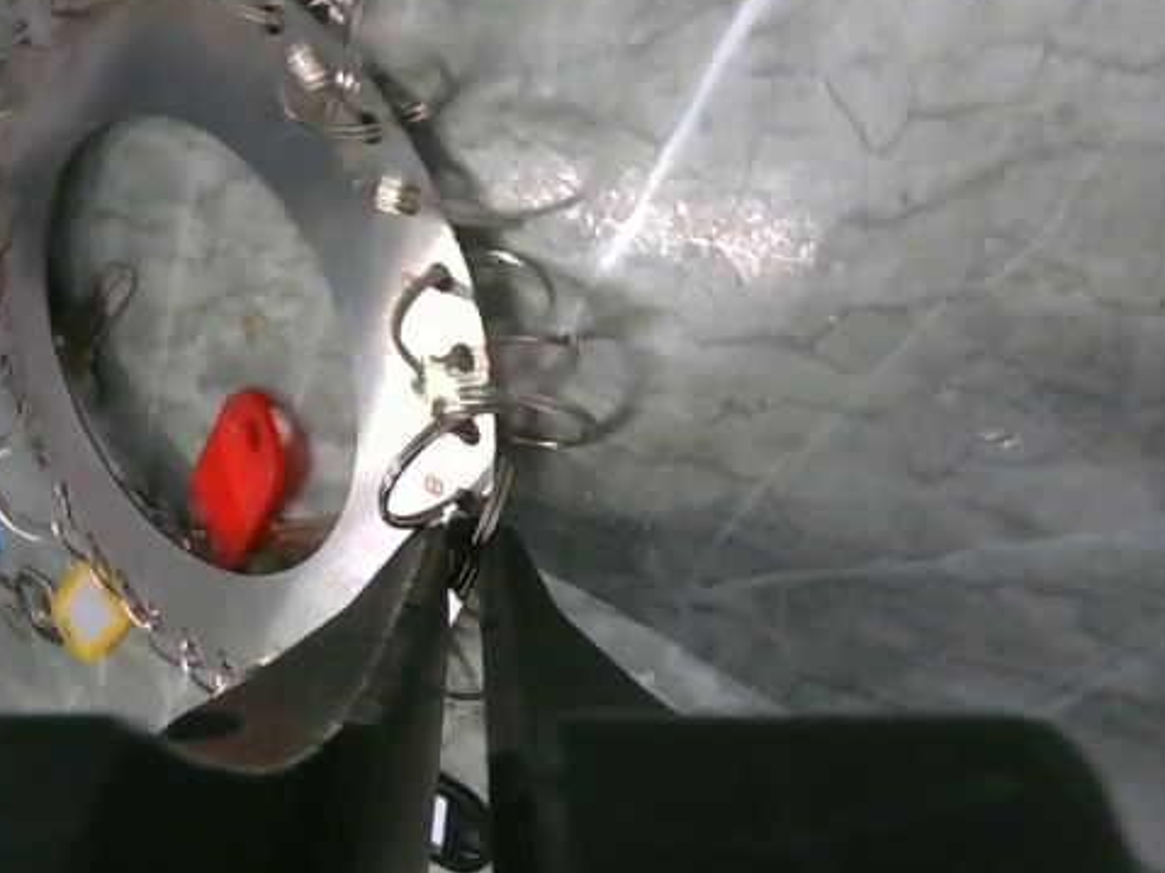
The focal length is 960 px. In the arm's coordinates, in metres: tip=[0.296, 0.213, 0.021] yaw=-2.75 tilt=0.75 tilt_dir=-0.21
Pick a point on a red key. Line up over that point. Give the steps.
Red key: pixel (244, 463)
Spot straight below the gripper: (498, 521)
Gap right in the picture ≈ -0.053 m
Gap up in the picture ≈ -0.003 m
Picture right, in the arm's axes = (cos(yaw), sin(yaw)) = (cos(-2.75), sin(-2.75)) = (-0.924, -0.382)
Picture up, in the arm's axes = (-sin(yaw), cos(yaw)) = (0.382, -0.924)
Move = gap right × picture right + gap up × picture up = -0.053 × (-0.924, -0.382) + (-0.003) × (0.382, -0.924) = (0.048, 0.023) m
Target = tip + move = (0.296, 0.213) + (0.048, 0.023) = (0.344, 0.236) m
Distance to move = √(0.048² + 0.023²) = 0.053 m
Lined up before the move (within 0.02 m)? 0.053 ≥ 0.02, so no
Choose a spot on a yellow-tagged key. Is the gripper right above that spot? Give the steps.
Yellow-tagged key: pixel (93, 621)
Spot straight below the gripper: (498, 521)
Gap right in the picture ≈ -0.139 m
Gap up in the picture ≈ -0.084 m
Picture right, in the arm's axes = (cos(yaw), sin(yaw)) = (cos(-2.75), sin(-2.75)) = (-0.924, -0.382)
Picture up, in the arm's axes = (-sin(yaw), cos(yaw)) = (0.382, -0.924)
Move = gap right × picture right + gap up × picture up = -0.139 × (-0.924, -0.382) + (-0.084) × (0.382, -0.924) = (0.096, 0.131) m
Target = tip + move = (0.296, 0.213) + (0.096, 0.131) = (0.392, 0.344) m
Distance to move = √(0.096² + 0.131²) = 0.162 m
Lined up (within 0.02 m)? 0.162 ≥ 0.02, so no
